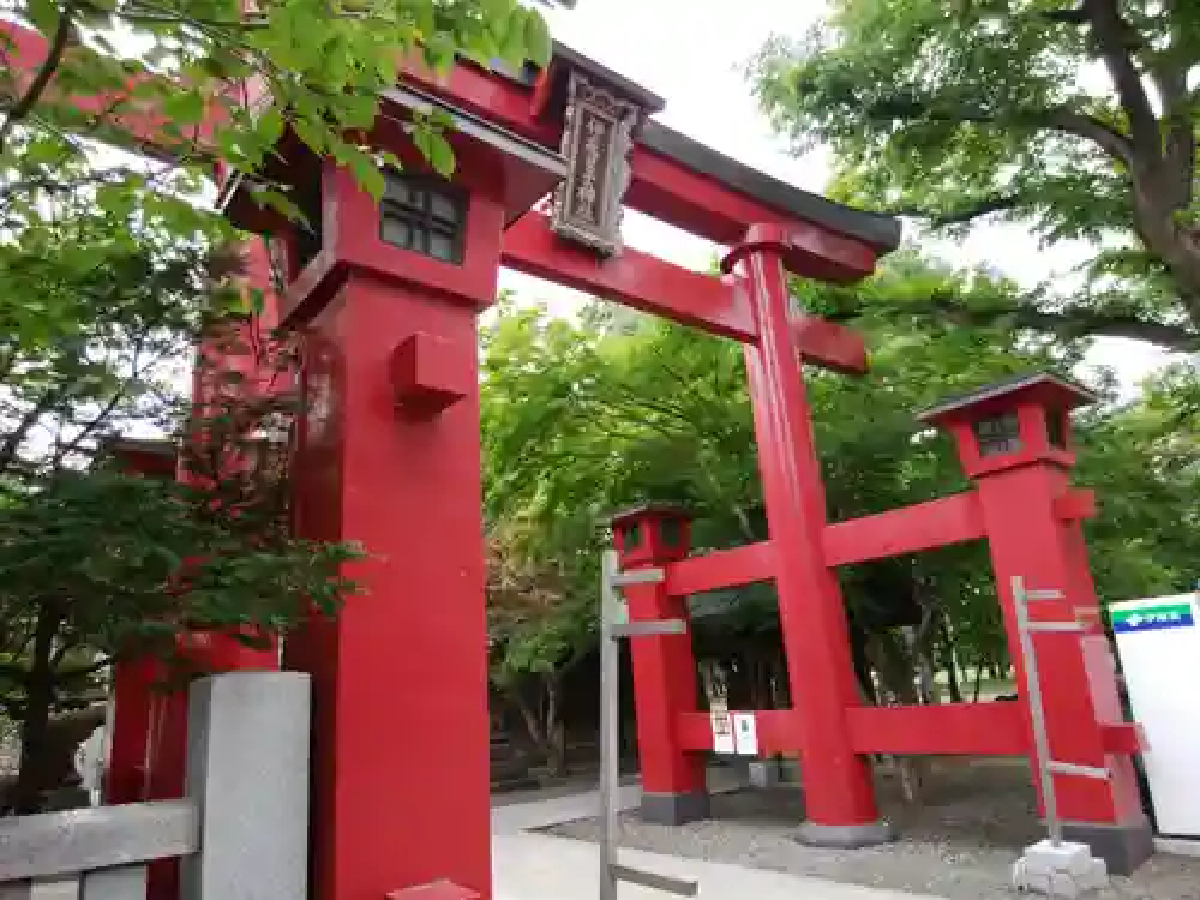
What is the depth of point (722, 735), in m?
8.227
